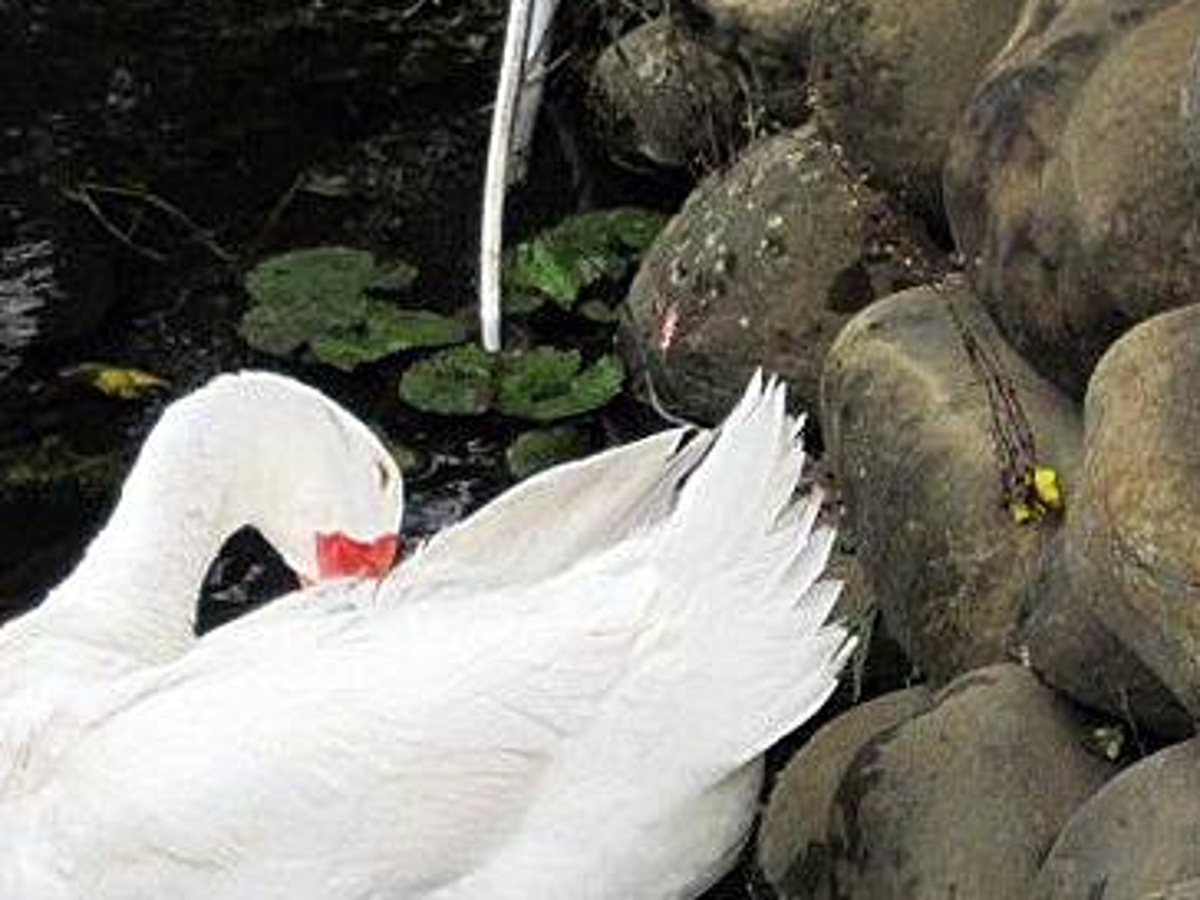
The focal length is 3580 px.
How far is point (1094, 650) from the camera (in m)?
5.414
